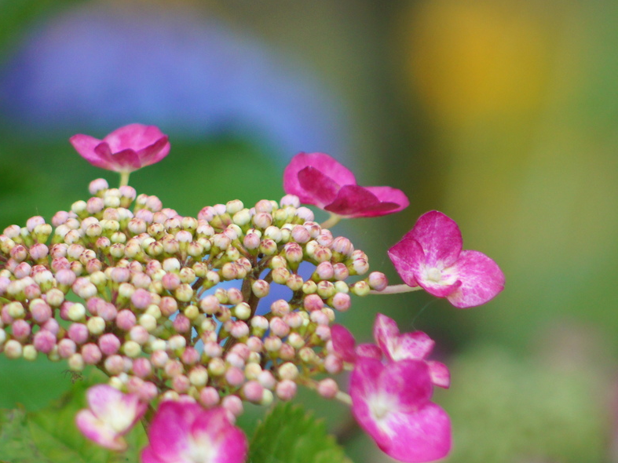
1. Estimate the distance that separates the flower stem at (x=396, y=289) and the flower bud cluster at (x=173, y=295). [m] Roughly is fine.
I get 0.05m.
